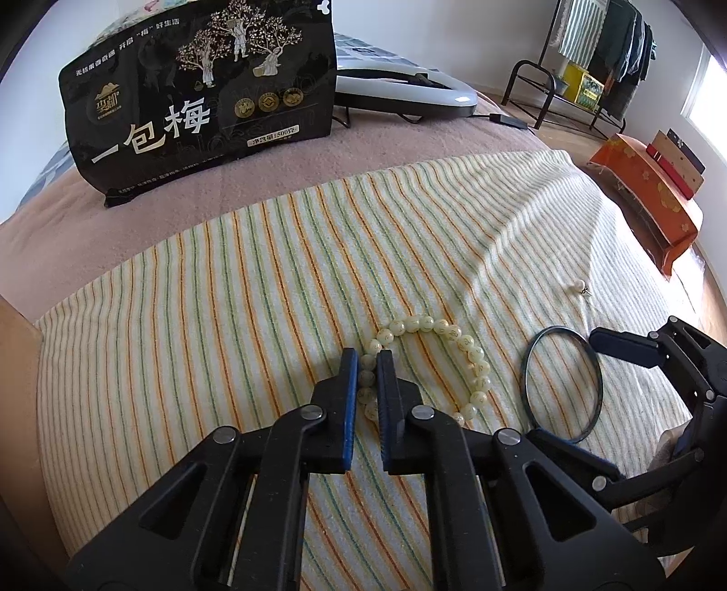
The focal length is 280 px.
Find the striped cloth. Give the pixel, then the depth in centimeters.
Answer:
(227, 296), 13.1 centimeters

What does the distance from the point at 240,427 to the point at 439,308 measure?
0.358 feet

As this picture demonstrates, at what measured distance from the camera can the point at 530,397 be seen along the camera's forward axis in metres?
0.116

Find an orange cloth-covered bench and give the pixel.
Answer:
(650, 191)

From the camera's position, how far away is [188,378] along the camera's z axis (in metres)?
0.106

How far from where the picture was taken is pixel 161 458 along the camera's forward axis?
0.272 ft

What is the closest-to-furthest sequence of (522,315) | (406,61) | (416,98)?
(522,315)
(416,98)
(406,61)

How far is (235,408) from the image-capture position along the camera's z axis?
0.103 m

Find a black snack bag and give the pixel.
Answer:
(200, 91)

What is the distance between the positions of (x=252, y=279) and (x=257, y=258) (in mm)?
14

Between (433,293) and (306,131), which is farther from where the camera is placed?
(306,131)

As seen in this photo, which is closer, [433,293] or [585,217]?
[433,293]

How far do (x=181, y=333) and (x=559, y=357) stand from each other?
0.665 ft

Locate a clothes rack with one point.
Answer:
[605, 50]

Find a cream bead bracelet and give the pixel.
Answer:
[459, 339]

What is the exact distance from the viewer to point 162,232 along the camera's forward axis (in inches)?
6.06

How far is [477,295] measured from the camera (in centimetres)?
14.4

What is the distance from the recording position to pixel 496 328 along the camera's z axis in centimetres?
13.5

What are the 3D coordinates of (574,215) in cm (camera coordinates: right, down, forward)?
(19.6, -6.6, 20.2)

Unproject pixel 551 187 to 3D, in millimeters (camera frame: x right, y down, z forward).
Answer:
(180, -96, 214)

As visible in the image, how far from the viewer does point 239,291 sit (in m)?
0.133

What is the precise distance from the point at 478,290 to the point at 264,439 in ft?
0.417
